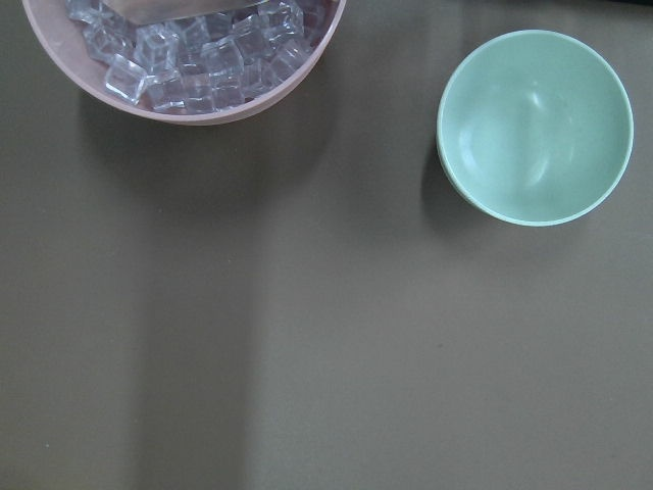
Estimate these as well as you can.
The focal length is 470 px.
| estimated depth of point (192, 377) | 36.7 centimetres |
| point (173, 246) depth value | 36.9 centimetres |
| sensor-to-point (199, 359) distance | 36.8 centimetres |
| measured depth of point (62, 142) | 36.9 centimetres |
